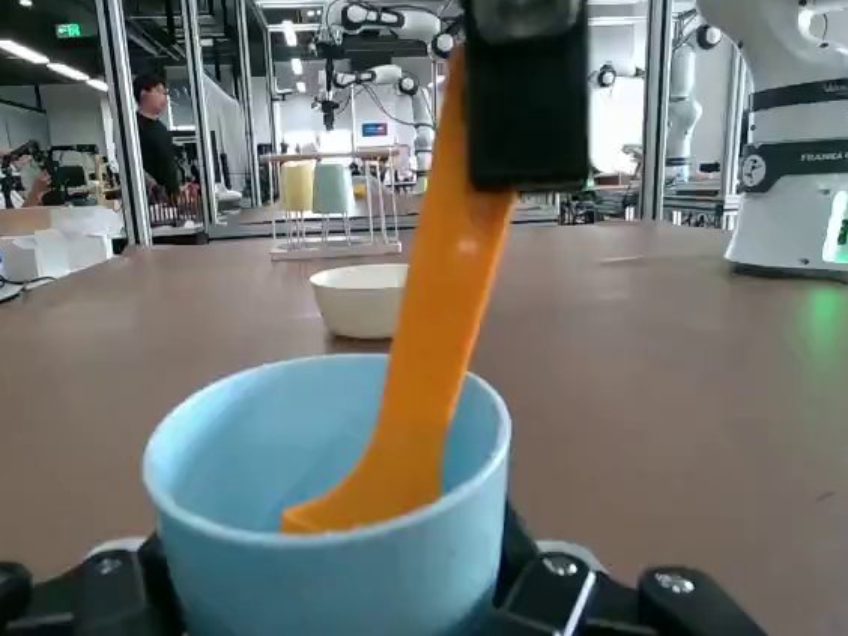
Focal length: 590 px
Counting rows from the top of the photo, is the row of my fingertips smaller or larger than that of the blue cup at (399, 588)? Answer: smaller
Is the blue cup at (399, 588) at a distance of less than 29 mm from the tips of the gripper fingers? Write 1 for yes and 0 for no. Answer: 0
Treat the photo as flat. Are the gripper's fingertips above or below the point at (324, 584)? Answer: above
